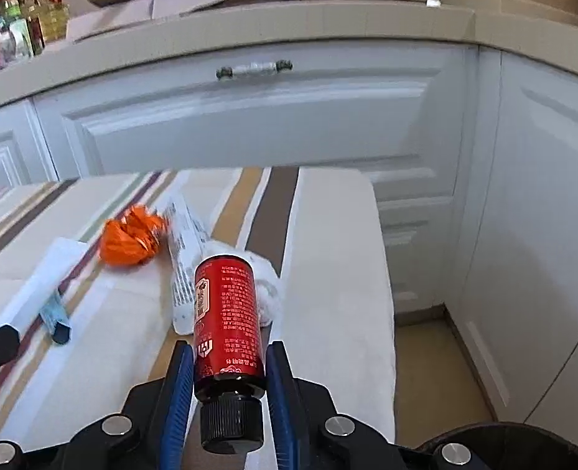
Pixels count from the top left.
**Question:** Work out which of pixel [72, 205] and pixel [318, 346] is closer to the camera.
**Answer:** pixel [318, 346]

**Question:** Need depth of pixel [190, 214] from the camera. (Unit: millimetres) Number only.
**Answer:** 276

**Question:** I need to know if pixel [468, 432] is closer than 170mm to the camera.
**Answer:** no

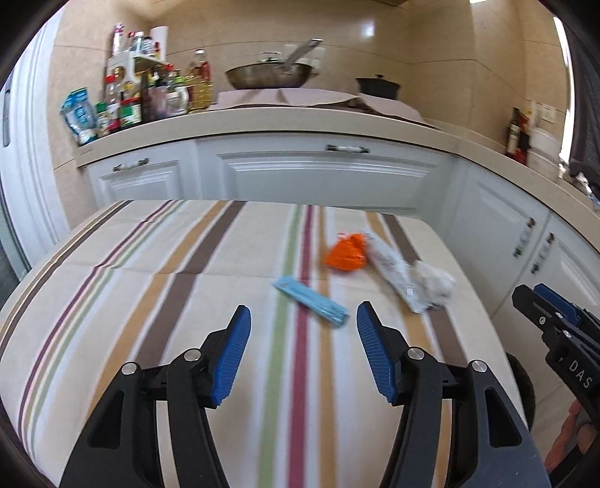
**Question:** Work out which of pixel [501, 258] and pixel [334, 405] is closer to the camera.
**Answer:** pixel [334, 405]

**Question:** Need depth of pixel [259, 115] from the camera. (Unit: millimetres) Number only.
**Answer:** 466

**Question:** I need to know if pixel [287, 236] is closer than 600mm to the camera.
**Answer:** yes

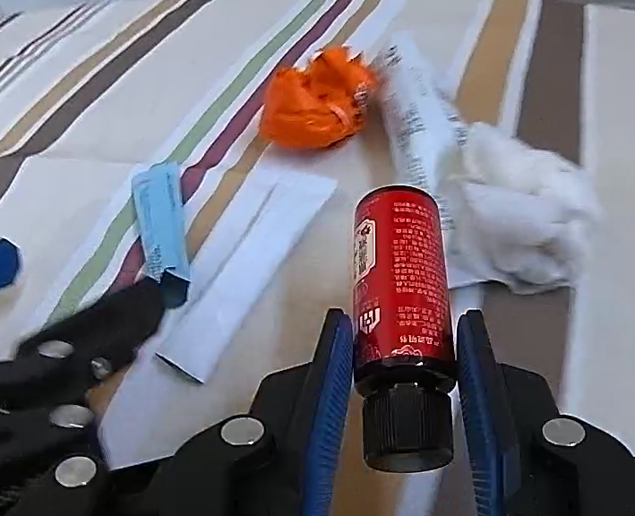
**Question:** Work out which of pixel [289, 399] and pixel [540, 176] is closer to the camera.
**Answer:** pixel [289, 399]

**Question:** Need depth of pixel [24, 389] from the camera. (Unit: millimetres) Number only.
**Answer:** 101

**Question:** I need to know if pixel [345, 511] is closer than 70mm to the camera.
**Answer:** no

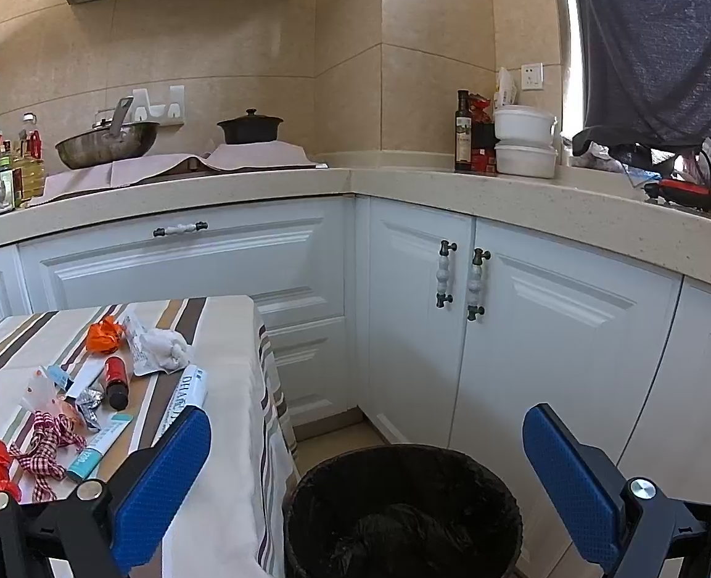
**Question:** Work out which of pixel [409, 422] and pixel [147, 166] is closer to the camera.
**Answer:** pixel [147, 166]

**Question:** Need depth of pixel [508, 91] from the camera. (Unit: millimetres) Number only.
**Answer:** 981

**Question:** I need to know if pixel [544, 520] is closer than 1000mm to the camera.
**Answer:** yes

